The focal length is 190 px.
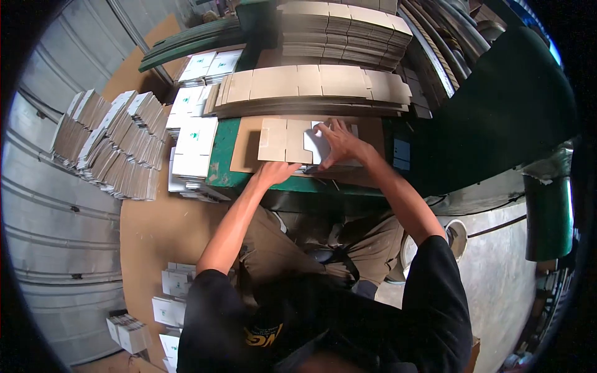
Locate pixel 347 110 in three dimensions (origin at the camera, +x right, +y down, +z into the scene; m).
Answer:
(0.170, -0.245, 0.573)

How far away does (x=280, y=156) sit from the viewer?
1.677 ft

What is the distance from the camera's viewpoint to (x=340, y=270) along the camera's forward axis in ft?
1.851

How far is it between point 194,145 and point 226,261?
43.4 centimetres

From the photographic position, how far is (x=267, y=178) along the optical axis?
48.3 cm

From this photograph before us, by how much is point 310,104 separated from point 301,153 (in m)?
0.174

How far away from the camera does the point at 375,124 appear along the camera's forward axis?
60.7 centimetres

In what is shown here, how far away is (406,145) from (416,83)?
0.298 metres

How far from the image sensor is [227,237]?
0.380 metres

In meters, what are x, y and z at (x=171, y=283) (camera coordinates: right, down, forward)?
(-0.720, 0.573, 0.820)

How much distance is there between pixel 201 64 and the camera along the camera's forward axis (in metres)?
0.751

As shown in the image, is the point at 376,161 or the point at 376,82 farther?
the point at 376,82

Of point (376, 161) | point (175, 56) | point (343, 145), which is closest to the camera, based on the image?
point (376, 161)

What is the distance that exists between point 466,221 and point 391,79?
1485 millimetres

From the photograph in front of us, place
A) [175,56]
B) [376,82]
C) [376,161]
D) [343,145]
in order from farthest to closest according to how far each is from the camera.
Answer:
[175,56]
[376,82]
[343,145]
[376,161]

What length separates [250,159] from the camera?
1.987 feet

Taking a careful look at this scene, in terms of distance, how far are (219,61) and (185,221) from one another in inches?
39.78

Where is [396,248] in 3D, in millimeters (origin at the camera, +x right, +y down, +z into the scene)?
(382, 237, 616)

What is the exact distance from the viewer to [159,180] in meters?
1.219

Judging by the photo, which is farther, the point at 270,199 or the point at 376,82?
the point at 270,199

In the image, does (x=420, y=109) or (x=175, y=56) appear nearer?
(x=420, y=109)

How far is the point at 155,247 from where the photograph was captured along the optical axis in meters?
1.088

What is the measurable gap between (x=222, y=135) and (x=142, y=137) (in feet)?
3.210
